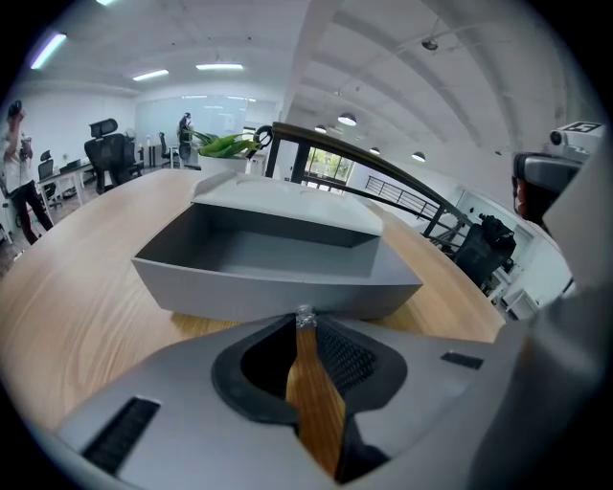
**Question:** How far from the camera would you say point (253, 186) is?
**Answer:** 20.7 centimetres

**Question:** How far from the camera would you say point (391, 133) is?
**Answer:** 441.2 centimetres

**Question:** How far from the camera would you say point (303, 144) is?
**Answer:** 66.0 centimetres

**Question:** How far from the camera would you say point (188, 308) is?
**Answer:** 10.2 centimetres

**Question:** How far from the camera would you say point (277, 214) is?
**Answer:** 15.6 centimetres

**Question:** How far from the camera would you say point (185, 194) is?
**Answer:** 29.0 centimetres

